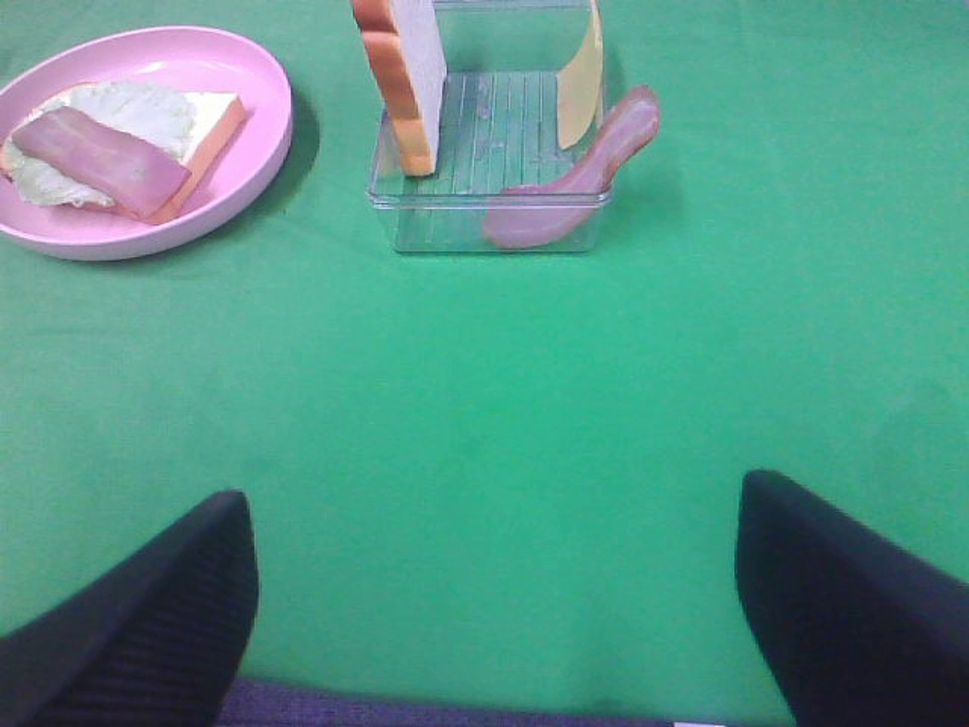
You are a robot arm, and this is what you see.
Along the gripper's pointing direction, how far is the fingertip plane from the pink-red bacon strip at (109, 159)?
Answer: roughly 35.7cm
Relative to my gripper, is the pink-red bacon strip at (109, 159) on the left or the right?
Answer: left
